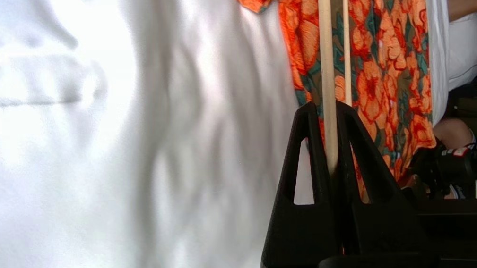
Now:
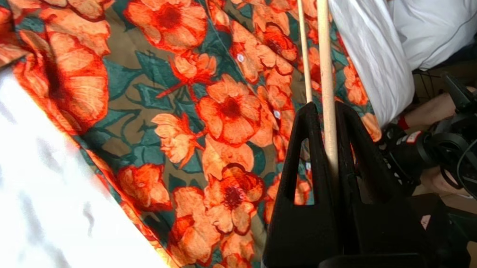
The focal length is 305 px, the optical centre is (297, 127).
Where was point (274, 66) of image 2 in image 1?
[394, 59]
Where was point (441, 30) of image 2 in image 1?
[453, 64]
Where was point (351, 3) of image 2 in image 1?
[434, 20]
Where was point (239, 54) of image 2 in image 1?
[380, 40]
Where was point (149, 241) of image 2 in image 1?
hidden
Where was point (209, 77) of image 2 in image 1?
[367, 54]
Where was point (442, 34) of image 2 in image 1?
[453, 68]
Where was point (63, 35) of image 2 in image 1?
out of view
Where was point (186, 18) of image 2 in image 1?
out of view
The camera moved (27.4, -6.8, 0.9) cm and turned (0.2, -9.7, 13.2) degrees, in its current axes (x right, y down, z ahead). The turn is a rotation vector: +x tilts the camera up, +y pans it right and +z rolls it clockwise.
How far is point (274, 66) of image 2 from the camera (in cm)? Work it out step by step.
Same point in image 1: (394, 59)
Lens distortion: small
With the camera's turn undone = (394, 59) rotated by (-0.2, 9.7, -13.2) degrees = (434, 28)
Shift in x = 434 - 274 = 160 px
Pixels from centre = 434 - 297 = 137 px
Depth = (focal length * move right - pixels from centre * move ahead) / shift = (305 * 27.4 - 137 * 0.9) / 160 = (8357 - 123.3) / 160 = 8233.7 / 160 = 51.5 cm
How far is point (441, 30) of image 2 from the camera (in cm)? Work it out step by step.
Same point in image 1: (453, 64)
Lens distortion: small
With the camera's turn undone = (453, 64) rotated by (-0.2, 9.7, -13.2) degrees = (503, 15)
Shift in x = 503 - 441 = 62 px
Pixels from centre = 503 - 297 = 206 px
Depth = (focal length * move right - pixels from centre * move ahead) / shift = (305 * 27.4 - 206 * 0.9) / 62 = (8357 - 185.4) / 62 = 8171.6 / 62 = 131.8 cm
